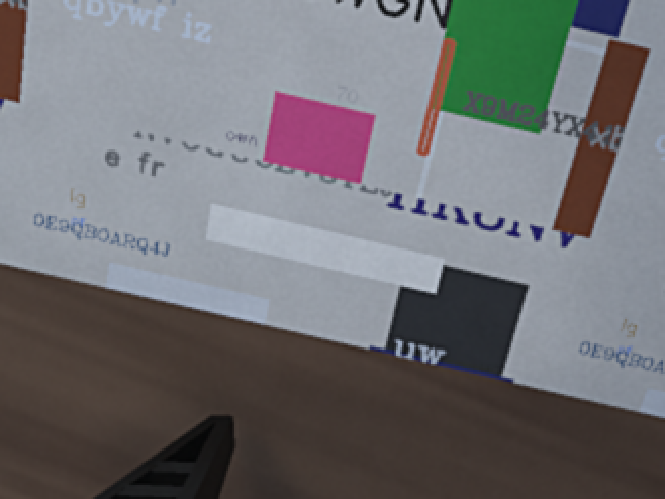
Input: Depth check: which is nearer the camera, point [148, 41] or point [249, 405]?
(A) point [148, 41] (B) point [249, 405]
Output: A
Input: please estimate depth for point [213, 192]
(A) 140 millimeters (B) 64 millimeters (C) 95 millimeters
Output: A
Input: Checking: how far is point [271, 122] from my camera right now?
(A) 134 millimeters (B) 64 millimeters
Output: A
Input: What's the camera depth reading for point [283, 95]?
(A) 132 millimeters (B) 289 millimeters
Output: A
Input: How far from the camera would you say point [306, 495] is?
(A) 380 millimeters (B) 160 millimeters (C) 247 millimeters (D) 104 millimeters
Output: B
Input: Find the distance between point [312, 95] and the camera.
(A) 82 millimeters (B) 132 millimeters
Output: B
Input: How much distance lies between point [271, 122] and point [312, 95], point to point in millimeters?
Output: 7 millimeters
